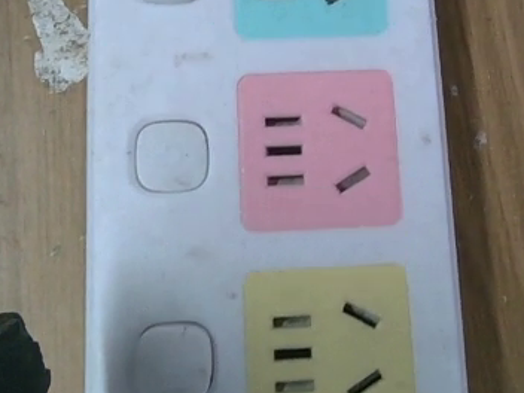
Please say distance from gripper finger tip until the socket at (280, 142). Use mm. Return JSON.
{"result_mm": 44}
